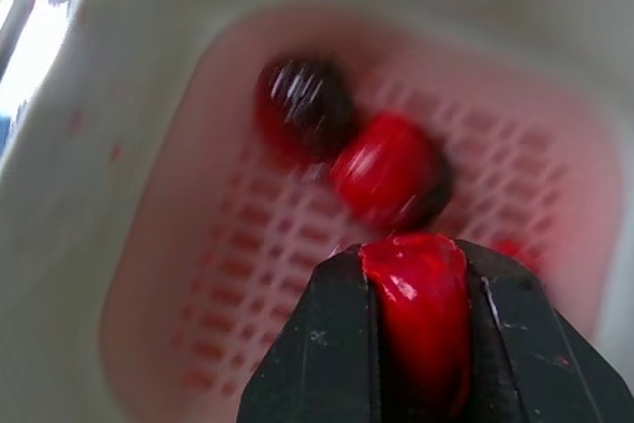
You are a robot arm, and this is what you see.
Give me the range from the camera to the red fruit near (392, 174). 0.148 meters or so.
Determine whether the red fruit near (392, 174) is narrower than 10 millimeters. no
